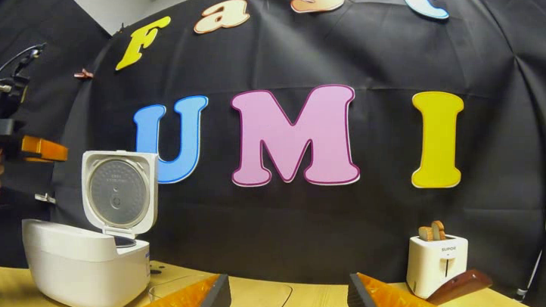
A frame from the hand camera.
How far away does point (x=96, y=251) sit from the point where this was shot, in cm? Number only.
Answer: 30.5
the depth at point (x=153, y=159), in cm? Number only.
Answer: 58.2
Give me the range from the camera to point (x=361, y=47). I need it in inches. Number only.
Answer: 26.7
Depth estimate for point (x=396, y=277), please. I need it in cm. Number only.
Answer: 57.6
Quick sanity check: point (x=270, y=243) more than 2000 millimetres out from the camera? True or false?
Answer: False
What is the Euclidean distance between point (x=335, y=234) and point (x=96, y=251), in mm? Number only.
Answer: 605
